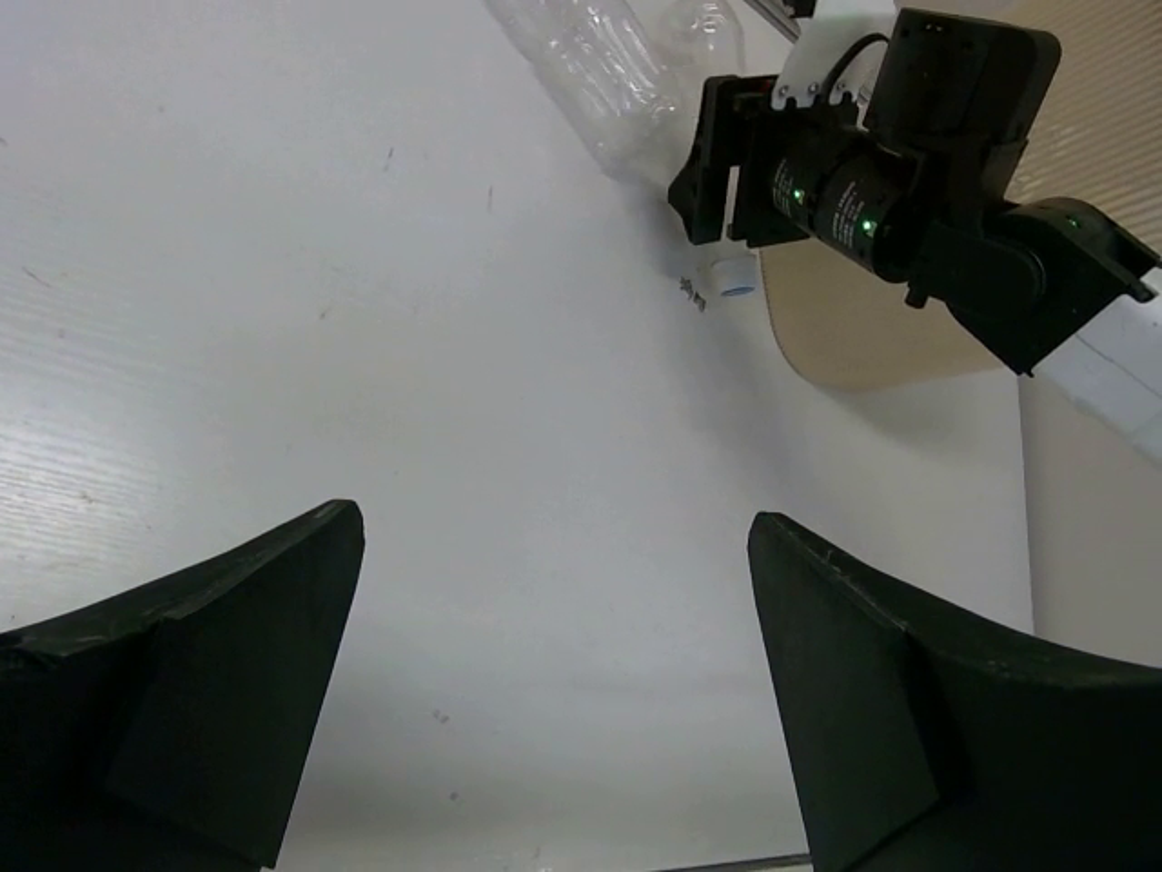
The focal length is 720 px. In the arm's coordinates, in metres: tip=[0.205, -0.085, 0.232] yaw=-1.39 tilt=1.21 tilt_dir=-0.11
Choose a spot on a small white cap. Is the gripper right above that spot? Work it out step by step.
Small white cap: at (732, 275)
Spot straight below the gripper: (267, 567)
Error right in the image ≈ 0.278 m
Error up in the image ≈ 0.213 m
Image right, in the arm's axes = (cos(yaw), sin(yaw)) = (cos(-1.39), sin(-1.39)) = (0.180, -0.984)
Image up, in the arm's axes = (-sin(yaw), cos(yaw)) = (0.984, 0.180)
Move = error right * image right + error up * image up = 0.278 * (0.180, -0.984) + 0.213 * (0.984, 0.180) = (0.260, -0.235) m
Target = tip + move = (0.205, -0.085) + (0.260, -0.235) = (0.465, -0.320) m
Length of the move = sqrt(0.260^2 + (-0.235)^2) = 0.350 m
Lined up (within 0.02 m)? 0.350 >= 0.02, so no
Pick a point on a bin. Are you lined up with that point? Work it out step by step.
Bin: at (872, 327)
Spot straight below the gripper: (267, 567)
Error right in the image ≈ 0.377 m
Error up in the image ≈ 0.184 m
Image right, in the arm's axes = (cos(yaw), sin(yaw)) = (cos(-1.39), sin(-1.39)) = (0.180, -0.984)
Image up, in the arm's axes = (-sin(yaw), cos(yaw)) = (0.984, 0.180)
Move = error right * image right + error up * image up = 0.377 * (0.180, -0.984) + 0.184 * (0.984, 0.180) = (0.249, -0.338) m
Target = tip + move = (0.205, -0.085) + (0.249, -0.338) = (0.454, -0.423) m
Length of the move = sqrt(0.249^2 + (-0.338)^2) = 0.420 m
Lined up (within 0.02 m)? 0.420 >= 0.02, so no
